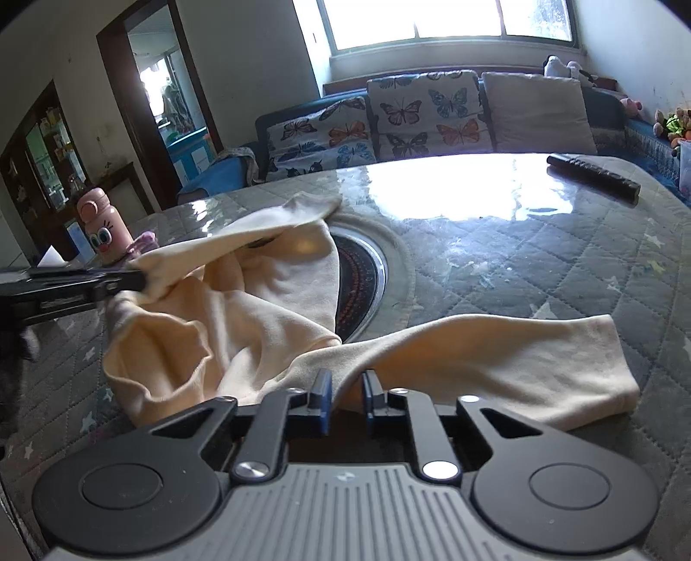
nearest to cam (the point at [119, 433]|the black remote control near [592, 175]):
The point at [119, 433]
the garment near [268, 311] depth (from camera):
23 cm
the pink bottle near [106, 233] z distance from camera:
48 cm
